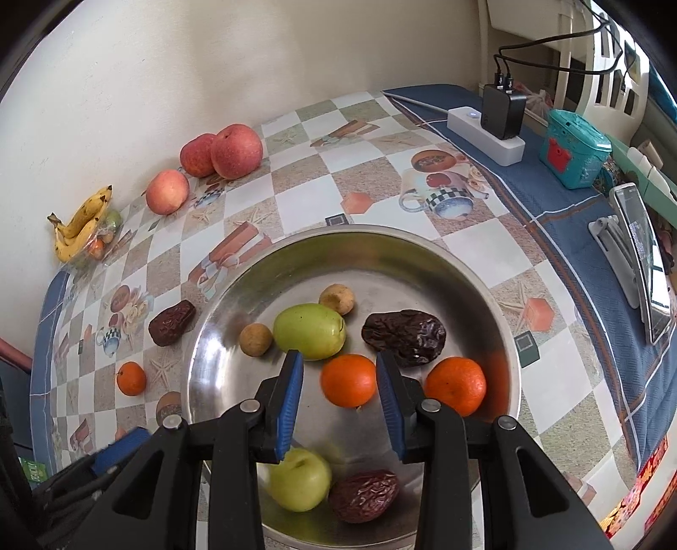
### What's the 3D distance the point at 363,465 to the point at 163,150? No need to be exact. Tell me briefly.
Looks like 23 inches.

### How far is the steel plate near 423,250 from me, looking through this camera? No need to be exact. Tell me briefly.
Estimated at 7 inches.

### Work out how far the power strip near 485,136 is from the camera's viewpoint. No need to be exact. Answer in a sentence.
The depth is 10 inches.

